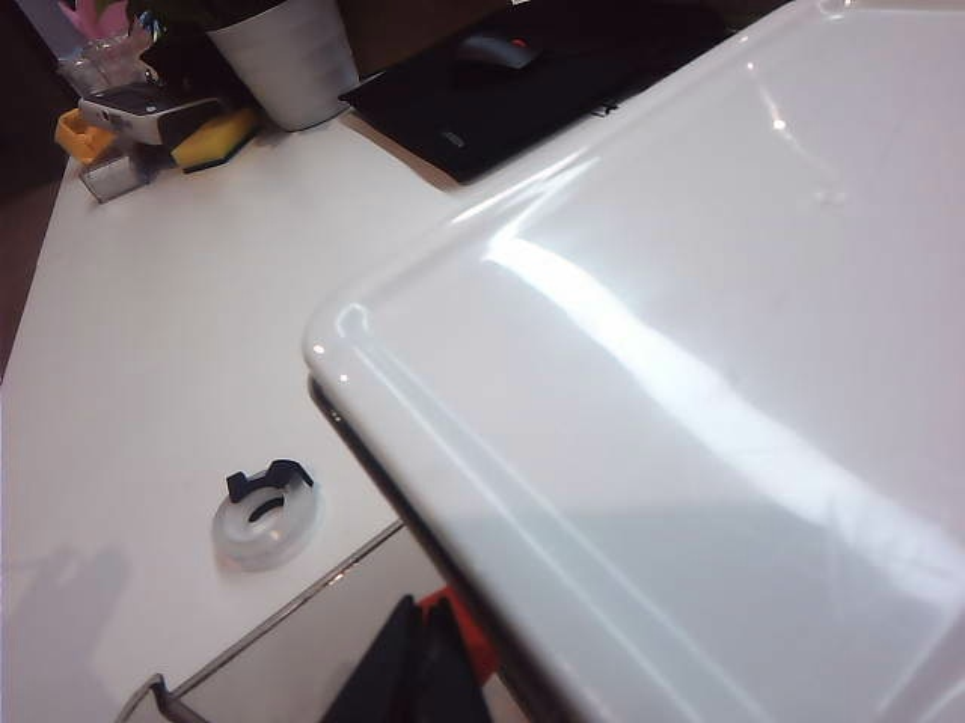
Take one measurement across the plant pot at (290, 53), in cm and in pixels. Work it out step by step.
Real size ≈ 13.1 cm
Opposite edges: (247, 84), (347, 43)
Size in the image = sqrt((347 - 247)^2 + (84 - 43)^2) = 108 px
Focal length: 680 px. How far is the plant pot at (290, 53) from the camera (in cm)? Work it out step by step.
Depth = focal length * real size / size in the image = 680 * 13.1 / 108 = 82.5 cm
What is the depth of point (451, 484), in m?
0.093
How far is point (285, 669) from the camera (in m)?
0.270
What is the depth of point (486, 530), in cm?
8.7
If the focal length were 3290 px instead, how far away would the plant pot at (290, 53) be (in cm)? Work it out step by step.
Depth = focal length * real size / size in the image = 3290 * 13.1 / 108 = 399.1 cm
